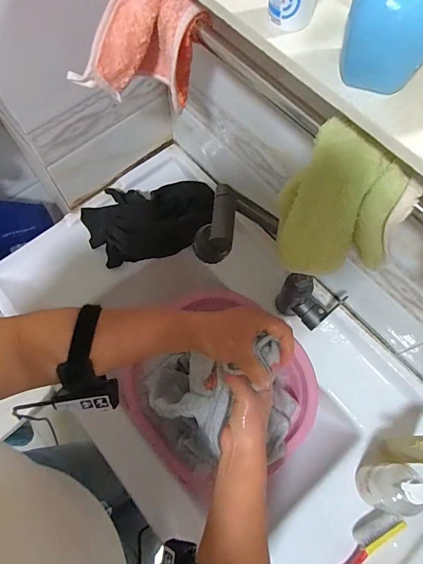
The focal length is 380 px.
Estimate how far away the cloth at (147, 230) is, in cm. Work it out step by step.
Endpoints: (81, 222), (214, 194)
Actual size ≈ 26.9 cm
Apparent size = √((214 - 81)² + (222 - 194)²) = 136 px
Distance = focal length × actual size / apparent size = 380 × 26.9 / 136 = 75.2 cm
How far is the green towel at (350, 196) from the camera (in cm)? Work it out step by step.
Endpoints: (346, 122), (297, 272)
Actual size ≈ 16.5 cm
Apparent size = √((346 - 297)² + (272 - 122)²) = 158 px
Distance = focal length × actual size / apparent size = 380 × 16.5 / 158 = 39.7 cm
